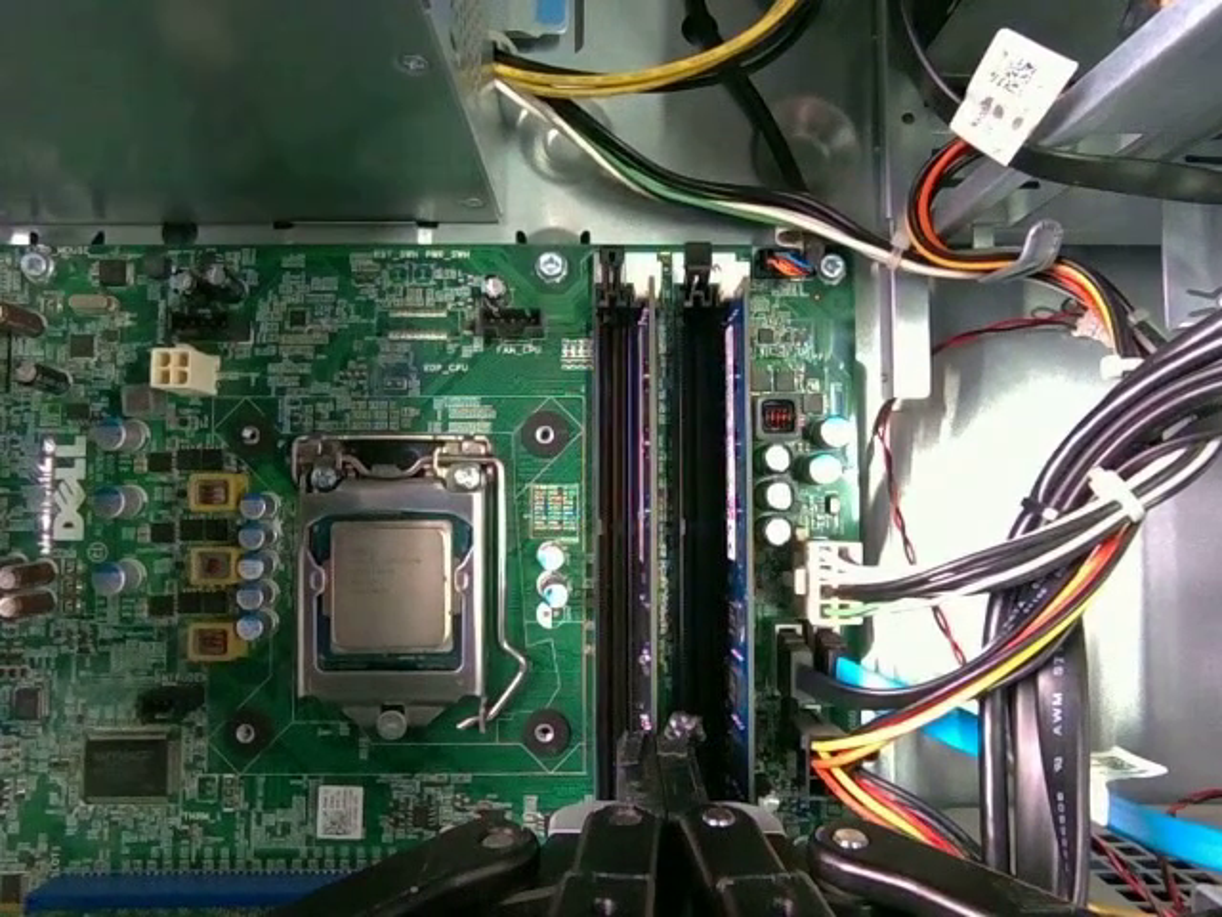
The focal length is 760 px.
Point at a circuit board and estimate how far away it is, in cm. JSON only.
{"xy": [417, 377], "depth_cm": 19.4}
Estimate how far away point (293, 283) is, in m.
0.195
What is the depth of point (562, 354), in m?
0.195
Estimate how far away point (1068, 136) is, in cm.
12.7
